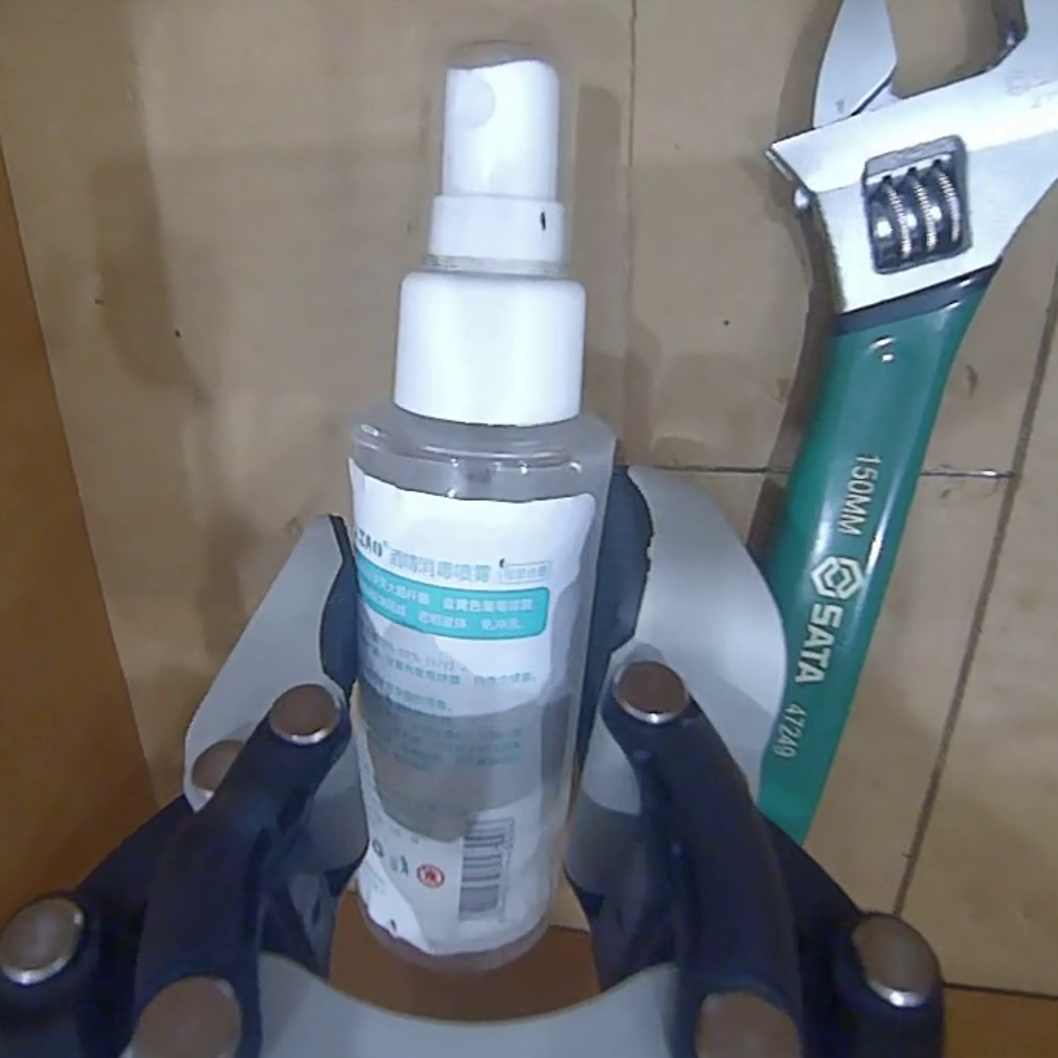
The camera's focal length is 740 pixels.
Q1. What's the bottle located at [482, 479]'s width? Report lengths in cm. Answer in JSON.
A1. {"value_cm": 3.5}

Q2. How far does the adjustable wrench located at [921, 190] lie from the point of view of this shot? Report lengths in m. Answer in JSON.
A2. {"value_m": 0.097}

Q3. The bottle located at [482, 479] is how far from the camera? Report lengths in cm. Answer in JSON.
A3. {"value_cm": 9.6}

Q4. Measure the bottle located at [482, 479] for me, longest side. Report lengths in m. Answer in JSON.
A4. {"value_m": 0.138}

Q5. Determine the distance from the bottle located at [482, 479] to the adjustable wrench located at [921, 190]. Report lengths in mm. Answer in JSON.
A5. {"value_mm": 73}

